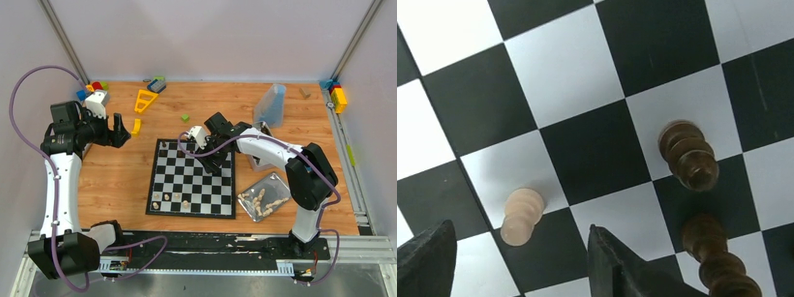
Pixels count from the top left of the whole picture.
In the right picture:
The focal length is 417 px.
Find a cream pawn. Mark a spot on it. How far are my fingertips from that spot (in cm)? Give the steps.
Where the fingertips would meet: pixel (519, 231), depth ~ 14.9 cm
Cream pawn: pixel (522, 216), depth ~ 16.2 cm
Ahead = object depth - fingertip depth = 16.2 - 14.9 = 1.3 cm
Right of the fingertips ~ 0.1 cm
Down from the fingertips ~ -0.4 cm
Straight-line distance = sqrt(ahead**2 + right**2 + down**2) = sqrt(1.3**2 + 0.1**2 + (-0.4)**2) = 1.4 cm
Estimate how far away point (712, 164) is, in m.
0.12
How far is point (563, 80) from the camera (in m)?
0.16
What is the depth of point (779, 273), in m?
0.18
